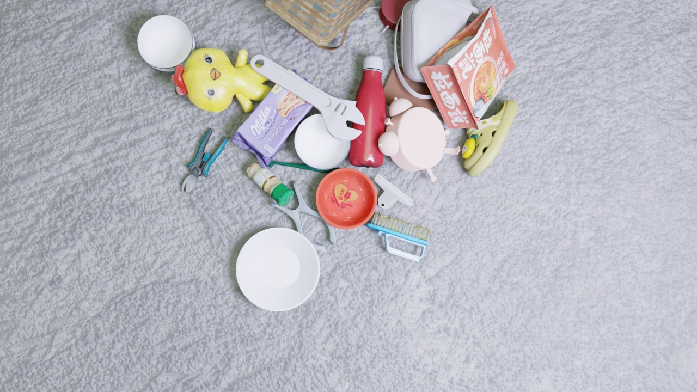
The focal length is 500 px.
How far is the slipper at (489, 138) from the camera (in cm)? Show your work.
Edge pixels: (507, 100), (469, 175)
Real size across the view ≈ 18.3 cm
Apparent size = √((507 - 469)² + (175 - 100)²) = 84 px
Depth = focal length · real size / apparent size = 500 · 18.3 / 84 = 108.9 cm
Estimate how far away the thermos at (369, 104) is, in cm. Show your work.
Edge pixels: (376, 55), (365, 166)
Real size across the view ≈ 23.9 cm
Apparent size = √((376 - 365)² + (166 - 55)²) = 112 px
Depth = focal length · real size / apparent size = 500 · 23.9 / 112 = 106.7 cm
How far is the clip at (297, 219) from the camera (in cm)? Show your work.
Edge pixels: (274, 202), (321, 251)
Real size across the view ≈ 14.6 cm
Apparent size = √((321 - 274)² + (251 - 202)²) = 68 px
Depth = focal length · real size / apparent size = 500 · 14.6 / 68 = 107.4 cm
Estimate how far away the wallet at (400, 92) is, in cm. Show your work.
Edge pixels: (384, 93), (434, 101)
Real size across the view ≈ 11.1 cm
Apparent size = √((434 - 384)² + (101 - 93)²) = 51 px
Depth = focal length · real size / apparent size = 500 · 11.1 / 51 = 108.8 cm
